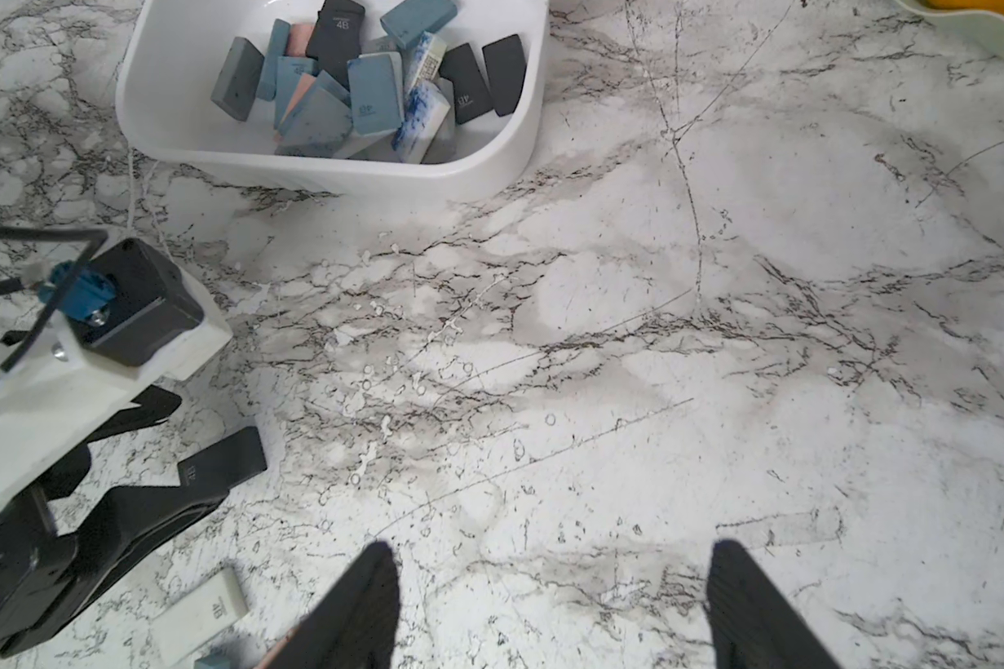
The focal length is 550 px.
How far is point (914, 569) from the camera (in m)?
0.25
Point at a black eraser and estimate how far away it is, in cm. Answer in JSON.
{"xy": [459, 67], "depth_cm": 34.9}
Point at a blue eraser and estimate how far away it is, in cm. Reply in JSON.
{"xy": [426, 9], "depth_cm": 36.0}
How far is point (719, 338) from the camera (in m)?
0.29
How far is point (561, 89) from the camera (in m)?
0.35
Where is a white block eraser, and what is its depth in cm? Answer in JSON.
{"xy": [187, 624], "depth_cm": 28.8}
